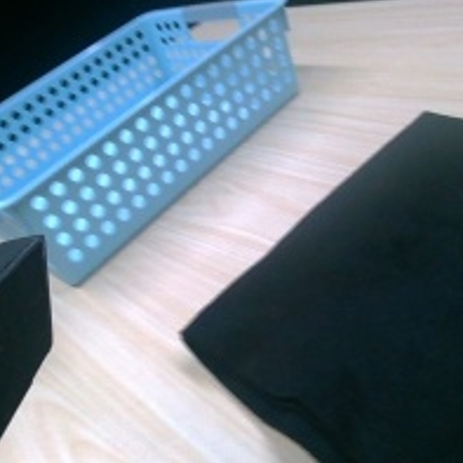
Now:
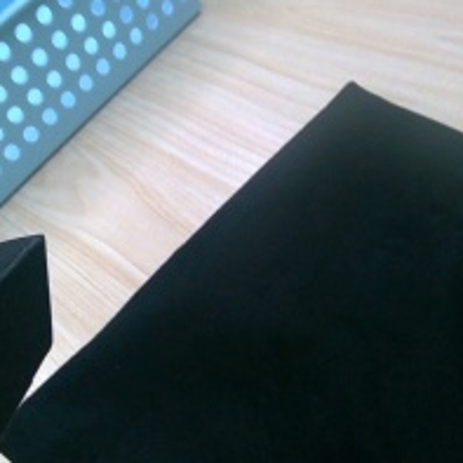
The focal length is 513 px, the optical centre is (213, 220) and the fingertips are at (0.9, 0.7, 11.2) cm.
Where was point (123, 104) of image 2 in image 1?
[244, 151]
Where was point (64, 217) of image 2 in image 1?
[209, 219]
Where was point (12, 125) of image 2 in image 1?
[156, 168]
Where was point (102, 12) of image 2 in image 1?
[219, 95]
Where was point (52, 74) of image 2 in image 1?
[184, 134]
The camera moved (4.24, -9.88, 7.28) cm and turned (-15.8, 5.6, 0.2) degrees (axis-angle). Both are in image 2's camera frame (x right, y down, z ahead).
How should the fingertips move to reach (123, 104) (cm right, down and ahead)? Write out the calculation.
In image 1: (244, 151)
Lens distortion: small
Corrected for the turn = (244, 151) rotated by (15.8, -5.6, -0.2) degrees = (193, -3)
Shift in y = -3 − 104 = -107 px
Pixels from centre = -3 − 220 = -223 px
Depth = (focal length × move down − pixels from centre × move ahead) ÷ shift = (513 × (-9.88) − (-223) × 7.28) ÷ (-107) = (-5068.44 − (-1623.44)) ÷ (-107) = -3445 ÷ (-107) = 32.2 cm
Right of the camera = (x − centre x) × depth ÷ focal length = (123 − 213) × 32.2 ÷ 513 = -5.6 cm
Down from the camera = (y − centre y) × depth ÷ focal length = (104 − 220) × 32.2 ÷ 513 = -7.3 cm
From the fingertips = (right, down, depth) − fingertips = (-5.6, -7.3, 32.2) − (0.9, 0.7, 11.2) = (-6.5, -8.0, 21.0) cm
Would the fingertips close on that exact spot? no
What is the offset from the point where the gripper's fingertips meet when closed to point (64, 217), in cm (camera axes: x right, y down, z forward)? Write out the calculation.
In image 1: (209, 219)
Lens distortion: small
Corrected for the turn = (209, 219) rotated by (15.8, -5.6, -0.2) degrees = (157, 73)
Shift in y = 73 − 217 = -144 px
Pixels from centre = 73 − 220 = -147 px
Depth = (focal length × move down − pixels from centre × move ahead) ÷ shift = (513 × (-9.88) − (-147) × 7.28) ÷ (-144) = (-5068.44 − (-1070.16)) ÷ (-144) = -3998.28 ÷ (-144) = 27.8 cm
Right of the camera = (x − centre x) × depth ÷ focal length = (64 − 213) × 27.8 ÷ 513 = -8.1 cm
Down from the camera = (y − centre y) × depth ÷ focal length = (217 − 220) × 27.8 ÷ 513 = -0.2 cm
From the fingertips = (right, down, depth) − fingertips = (-8.1, -0.2, 27.8) − (0.9, 0.7, 11.2) = (-9.0, -0.9, 16.6) cm
Would the fingertips close on that exact spot? no
